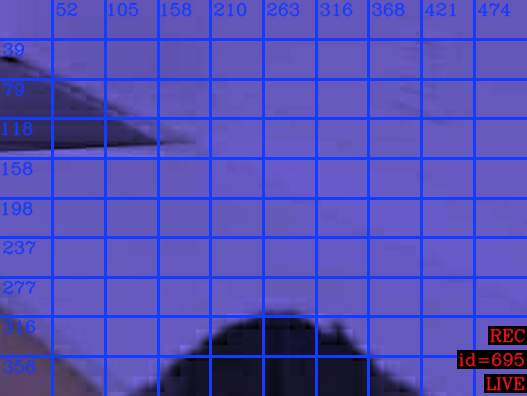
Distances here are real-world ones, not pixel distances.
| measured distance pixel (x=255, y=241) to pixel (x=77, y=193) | 0.3 m |
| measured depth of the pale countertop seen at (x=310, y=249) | 1.6 m |
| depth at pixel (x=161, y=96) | 2.1 m |
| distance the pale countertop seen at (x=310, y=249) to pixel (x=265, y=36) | 0.4 m |
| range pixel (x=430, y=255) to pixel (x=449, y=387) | 0.4 m |
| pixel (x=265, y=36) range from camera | 1.9 m |
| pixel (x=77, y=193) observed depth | 1.7 m |
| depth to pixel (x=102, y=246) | 1.5 m |
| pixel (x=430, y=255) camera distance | 1.6 m |
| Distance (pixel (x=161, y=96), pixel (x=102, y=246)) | 0.6 m |
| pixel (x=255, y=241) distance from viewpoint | 1.6 m |
